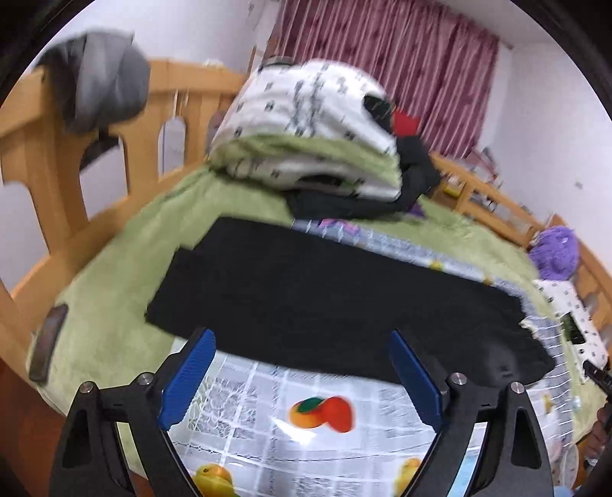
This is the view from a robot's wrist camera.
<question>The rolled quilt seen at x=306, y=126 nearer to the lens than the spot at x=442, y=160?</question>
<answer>Yes.</answer>
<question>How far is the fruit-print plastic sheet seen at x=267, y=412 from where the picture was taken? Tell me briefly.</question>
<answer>Maybe 23.6 centimeters.</answer>
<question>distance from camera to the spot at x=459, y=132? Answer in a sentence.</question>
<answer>It's roughly 177.9 centimeters from the lens.</answer>
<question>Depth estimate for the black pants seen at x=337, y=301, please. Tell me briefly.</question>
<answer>Roughly 39.0 centimeters from the viewpoint.</answer>
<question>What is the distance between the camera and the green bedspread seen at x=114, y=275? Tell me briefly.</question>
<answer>Somewhere near 31.3 centimeters.</answer>
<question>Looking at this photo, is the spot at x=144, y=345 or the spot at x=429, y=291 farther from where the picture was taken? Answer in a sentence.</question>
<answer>The spot at x=429, y=291 is the more distant one.</answer>
